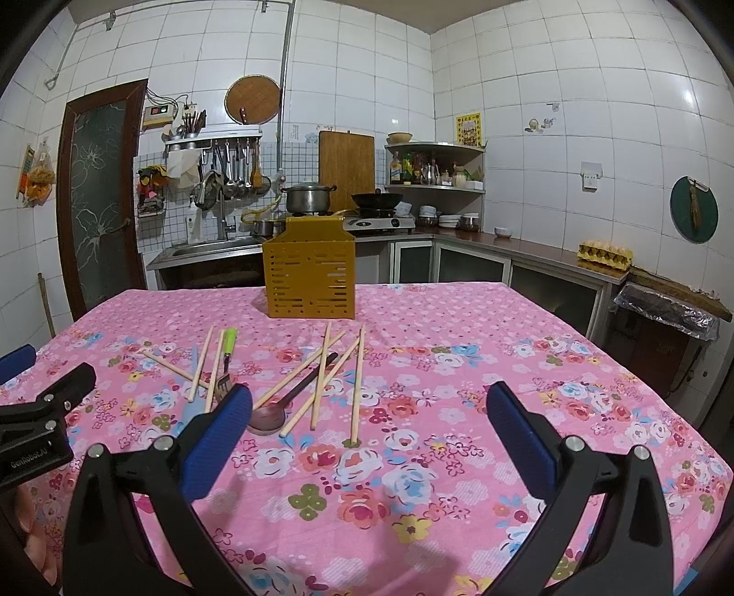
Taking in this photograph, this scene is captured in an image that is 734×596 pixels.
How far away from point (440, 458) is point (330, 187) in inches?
56.42

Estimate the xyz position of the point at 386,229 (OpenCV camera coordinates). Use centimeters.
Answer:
(10.7, -40.2, 153.3)

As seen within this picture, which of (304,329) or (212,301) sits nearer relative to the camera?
(304,329)

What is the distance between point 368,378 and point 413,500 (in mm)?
161

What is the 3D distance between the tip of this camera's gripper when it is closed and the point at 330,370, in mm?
203

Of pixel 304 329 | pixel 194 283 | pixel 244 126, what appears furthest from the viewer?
pixel 244 126

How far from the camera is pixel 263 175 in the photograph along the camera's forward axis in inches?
58.68

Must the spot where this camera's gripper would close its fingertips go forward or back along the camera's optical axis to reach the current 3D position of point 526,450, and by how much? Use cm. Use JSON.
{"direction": "back", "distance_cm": 6.0}

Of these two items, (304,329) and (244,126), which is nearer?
(304,329)

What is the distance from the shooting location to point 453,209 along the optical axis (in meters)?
2.094

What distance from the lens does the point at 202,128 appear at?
3.975 ft

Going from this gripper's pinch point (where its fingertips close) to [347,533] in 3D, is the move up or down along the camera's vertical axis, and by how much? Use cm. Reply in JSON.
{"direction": "down", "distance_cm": 11.3}

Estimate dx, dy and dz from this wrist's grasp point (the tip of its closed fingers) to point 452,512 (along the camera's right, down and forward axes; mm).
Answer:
(57, 109, 19)

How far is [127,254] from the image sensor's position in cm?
122.1

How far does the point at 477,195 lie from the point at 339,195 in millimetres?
1013

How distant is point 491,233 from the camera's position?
186.4 cm

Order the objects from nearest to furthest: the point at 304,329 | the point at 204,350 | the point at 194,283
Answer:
the point at 204,350, the point at 304,329, the point at 194,283

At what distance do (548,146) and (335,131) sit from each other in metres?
1.424

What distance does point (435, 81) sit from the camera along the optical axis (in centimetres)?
190.4

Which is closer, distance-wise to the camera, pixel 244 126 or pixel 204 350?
pixel 204 350

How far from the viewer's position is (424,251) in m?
1.630

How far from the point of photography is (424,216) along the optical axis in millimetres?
2053

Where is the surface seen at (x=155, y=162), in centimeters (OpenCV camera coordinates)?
(-123.0, -80.9, 114.5)

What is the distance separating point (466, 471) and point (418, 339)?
0.231m

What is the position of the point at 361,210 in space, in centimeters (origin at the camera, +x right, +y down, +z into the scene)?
(-3.8, -55.1, 164.9)

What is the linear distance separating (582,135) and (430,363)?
1764 millimetres

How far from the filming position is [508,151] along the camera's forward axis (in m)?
1.575
